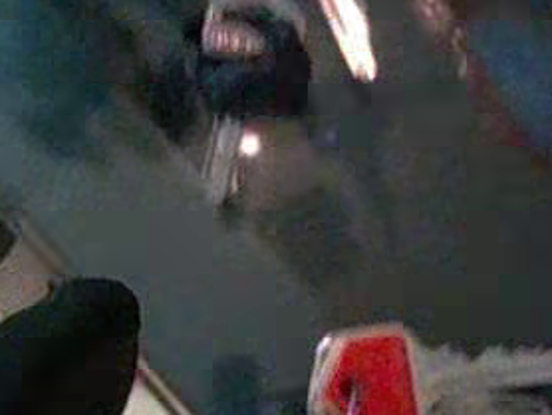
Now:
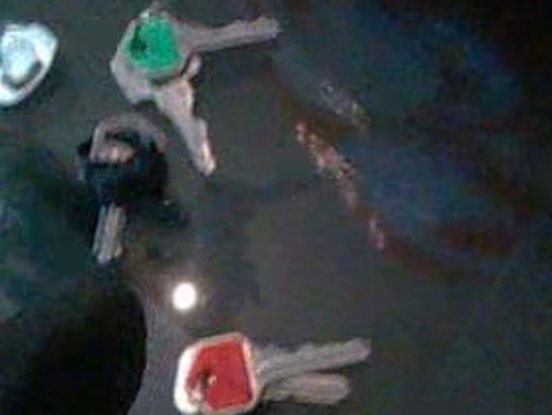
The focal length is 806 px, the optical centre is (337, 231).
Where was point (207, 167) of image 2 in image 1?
[365, 71]
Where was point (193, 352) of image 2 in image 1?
[337, 346]
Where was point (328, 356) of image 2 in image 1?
[521, 370]
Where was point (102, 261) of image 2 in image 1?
[213, 194]
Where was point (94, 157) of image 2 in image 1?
[207, 46]
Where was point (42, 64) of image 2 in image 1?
out of view
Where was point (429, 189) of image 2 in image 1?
out of view
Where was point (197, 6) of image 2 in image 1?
out of view
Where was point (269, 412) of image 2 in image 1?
out of view
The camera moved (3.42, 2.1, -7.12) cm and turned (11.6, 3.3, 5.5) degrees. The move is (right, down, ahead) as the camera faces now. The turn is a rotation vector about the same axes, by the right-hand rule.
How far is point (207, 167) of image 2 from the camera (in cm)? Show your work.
Same point in image 1: (365, 71)
Lens distortion: small
Corrected for the turn = (365, 71) rotated by (-11.6, -3.3, -5.5) degrees = (311, 236)
Shift in x = 311 - 207 = 104 px
Pixels from centre = 311 - 337 = -26 px
Depth = (focal length * move right - pixels from centre * move ahead) / shift = (806 * 3.42 - (-26) * (-7.12)) / 104 = (2756.52 - 185.12) / 104 = 2571.4 / 104 = 24.7 cm
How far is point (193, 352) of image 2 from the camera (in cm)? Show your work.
Same point in image 1: (337, 346)
Lens distortion: small
Corrected for the turn = (337, 346) rotated by (-11.6, -3.3, -5.5) degrees = (309, 522)
Shift in y = 522 - 352 = 170 px
Pixels from centre = 522 - 231 = 291 px
Depth = (focal length * move down - pixels from centre * move ahead) / shift = (806 * 2.1 - 291 * (-7.12)) / 170 = (1692.6 - (-2071.92)) / 170 = 3764.52 / 170 = 22.1 cm
